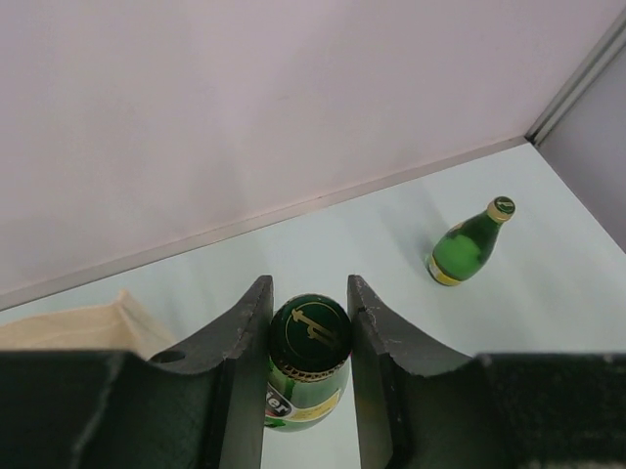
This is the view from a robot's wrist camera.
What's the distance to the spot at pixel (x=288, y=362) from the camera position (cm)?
around 11.6 cm
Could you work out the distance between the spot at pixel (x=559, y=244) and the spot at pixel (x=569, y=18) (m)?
around 0.338 m
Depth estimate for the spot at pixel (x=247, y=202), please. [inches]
around 22.8 in
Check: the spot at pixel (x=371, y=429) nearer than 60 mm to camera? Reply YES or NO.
NO
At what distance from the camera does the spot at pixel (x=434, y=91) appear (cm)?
around 53.1 cm
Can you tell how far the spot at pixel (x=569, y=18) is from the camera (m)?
around 0.513 m
